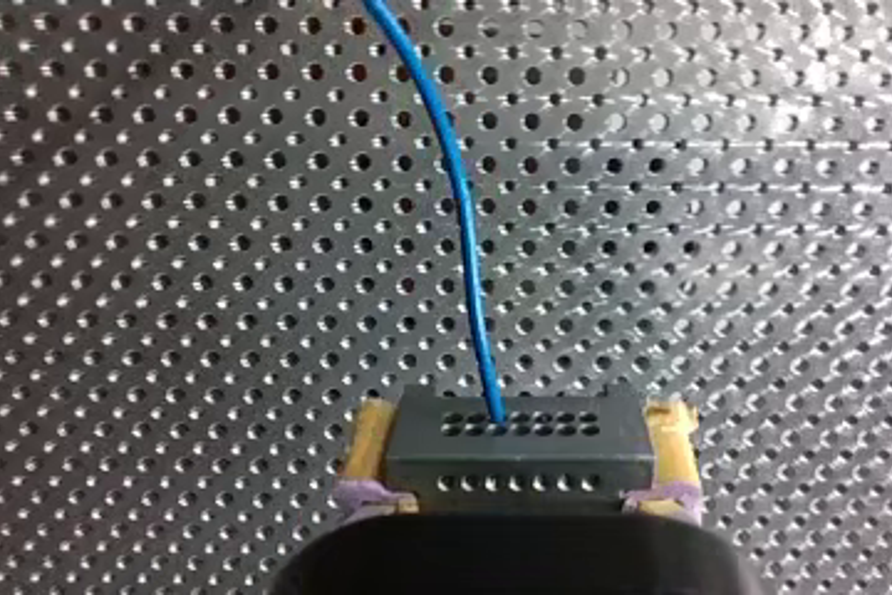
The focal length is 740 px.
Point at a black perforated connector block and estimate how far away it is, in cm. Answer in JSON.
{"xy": [556, 462], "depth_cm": 10.6}
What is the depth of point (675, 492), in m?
0.111
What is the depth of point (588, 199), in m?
0.347
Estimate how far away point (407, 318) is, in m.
0.368
